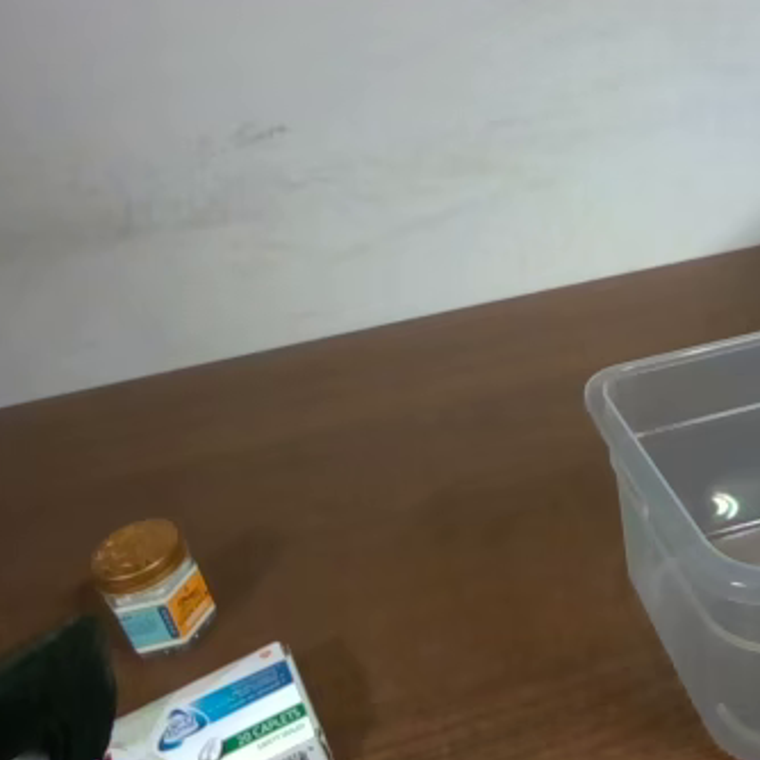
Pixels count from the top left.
(1) which way to nudge the arm for the jar, left or right
Tell me briefly.
Solution: Looks like left.
(2) What depth would a depth sensor at the camera report for the jar? Answer in mm. Answer in a sentence.
Solution: I'd say 314 mm.
